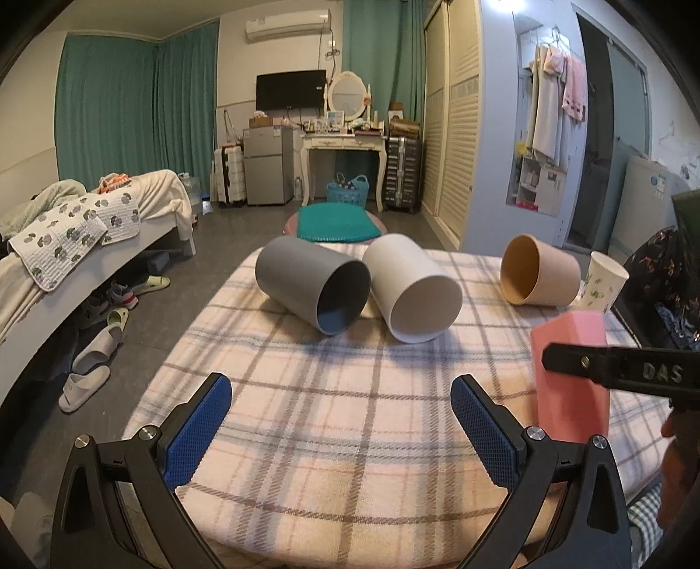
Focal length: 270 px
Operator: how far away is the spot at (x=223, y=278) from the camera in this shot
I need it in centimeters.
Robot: Close to 135.2 centimeters.
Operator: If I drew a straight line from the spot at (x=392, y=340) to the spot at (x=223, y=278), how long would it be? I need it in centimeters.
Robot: roughly 130.9 centimeters
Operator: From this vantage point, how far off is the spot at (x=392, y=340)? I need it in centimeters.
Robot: Close to 23.9 centimeters.
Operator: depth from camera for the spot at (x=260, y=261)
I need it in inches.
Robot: About 10.1 inches.
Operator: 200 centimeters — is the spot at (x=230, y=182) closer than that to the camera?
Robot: no
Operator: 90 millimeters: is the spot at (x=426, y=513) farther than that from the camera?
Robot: yes
